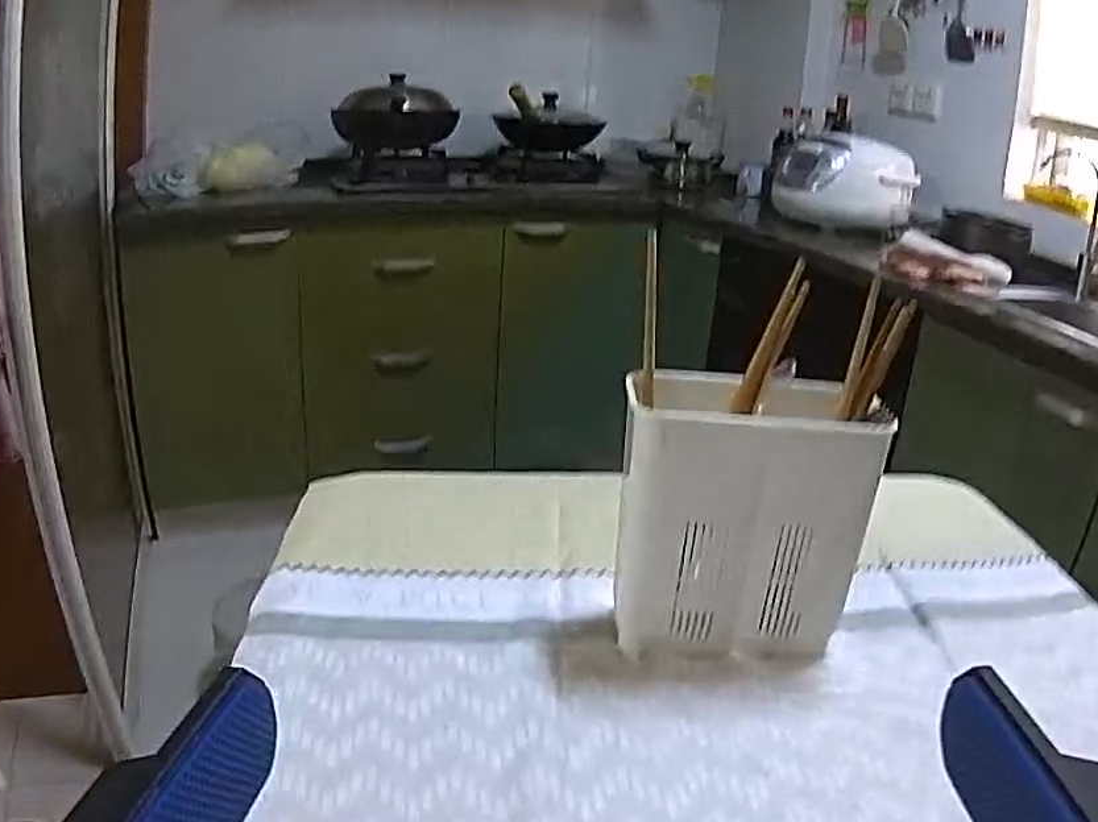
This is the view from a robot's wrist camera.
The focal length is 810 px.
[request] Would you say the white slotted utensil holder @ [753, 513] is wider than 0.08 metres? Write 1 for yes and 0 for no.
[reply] 1
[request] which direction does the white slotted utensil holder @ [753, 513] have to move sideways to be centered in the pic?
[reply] left
